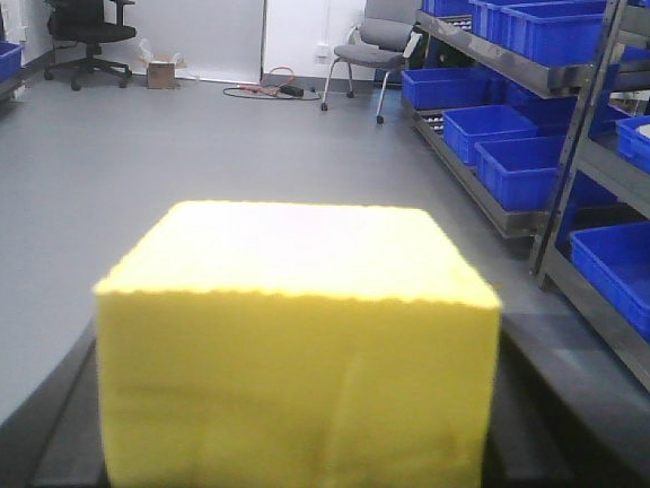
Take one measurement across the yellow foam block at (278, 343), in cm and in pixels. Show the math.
Physical size ≈ 5.3 cm
Opposite edges: (97, 343), (498, 343)
Apparent size = 498 - 97 = 401 px
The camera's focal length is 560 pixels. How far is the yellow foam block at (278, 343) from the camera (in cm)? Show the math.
Distance from the camera = focal length × physical size / apparent size = 560 × 5.3 / 401 = 7.4 cm
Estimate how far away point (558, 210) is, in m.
1.876
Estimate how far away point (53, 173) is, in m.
2.606
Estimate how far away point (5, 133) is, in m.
3.032
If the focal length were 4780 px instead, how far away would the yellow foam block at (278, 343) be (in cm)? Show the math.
Distance from the camera = focal length × physical size / apparent size = 4780 × 5.3 / 401 = 63.2 cm
